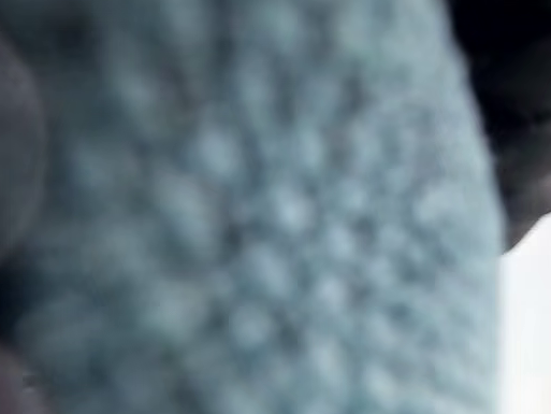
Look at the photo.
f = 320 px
Query: distance from camera to the surface at 377,202?
Options: 95 mm | 233 mm | 61 mm | 149 mm
Result: 61 mm
Query: distance from camera to the surface at 364,191?
Options: 59 mm | 23 mm | 37 mm
Result: 59 mm
Query: distance from camera to the surface at 115,84?
Options: 24 mm | 44 mm | 7 mm | 13 mm
Result: 44 mm
Query: distance from camera to the surface at 455,243?
Options: 202 mm | 67 mm | 140 mm | 97 mm
Result: 67 mm
Query: distance from camera to the surface at 199,362?
Options: 136 mm | 43 mm | 76 mm
Result: 43 mm
Query: distance from camera to the surface at 450,190?
Options: 48 mm | 69 mm
Result: 69 mm
